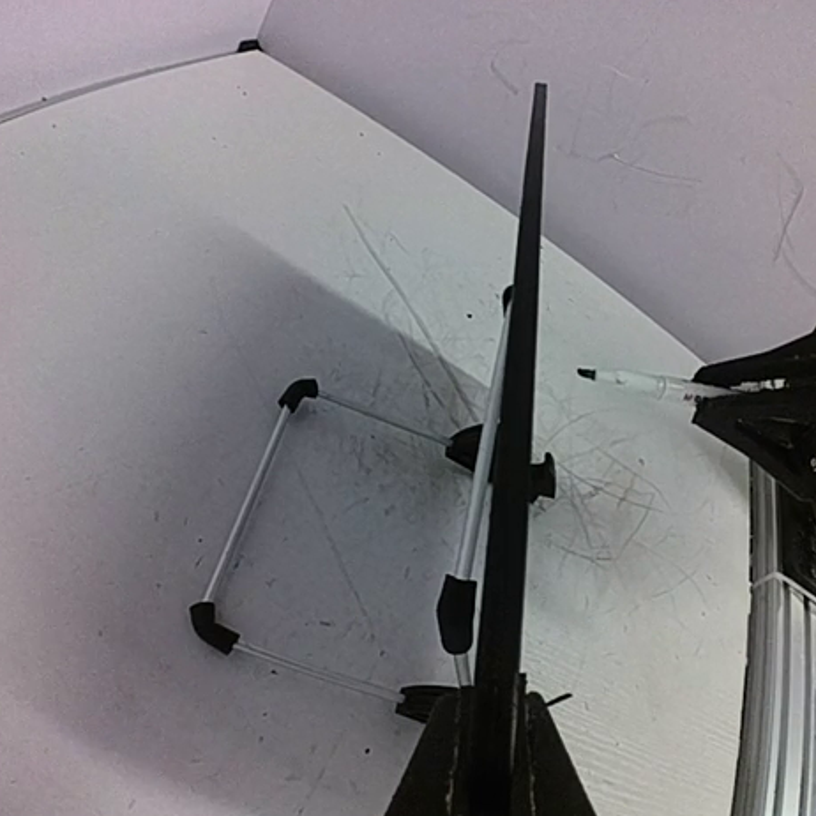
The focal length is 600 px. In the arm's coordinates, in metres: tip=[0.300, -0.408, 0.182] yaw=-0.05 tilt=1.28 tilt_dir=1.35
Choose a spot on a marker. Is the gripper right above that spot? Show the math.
Marker: pixel (661, 387)
Spot straight below the gripper: (284, 799)
Offset right in the image ~ 0.082 m
Offset up in the image ~ 0.140 m
Image right, in the arm's axes = (cos(yaw), sin(yaw)) = (cos(-0.05), sin(-0.05)) = (0.999, -0.050)
Image up, in the arm's axes = (-sin(yaw), cos(yaw)) = (0.050, 0.999)
Move = offset right * image right + offset up * image up = 0.082 * (0.999, -0.050) + 0.140 * (0.050, 0.999) = (0.089, 0.136) m
Goal = tip + move = (0.300, -0.408) + (0.089, 0.136) = (0.389, -0.272) m
Length of the move = sqrt(0.089**2 + 0.136**2) = 0.163 m
Lined up (within 0.02 m)? 0.163 >= 0.02, so no
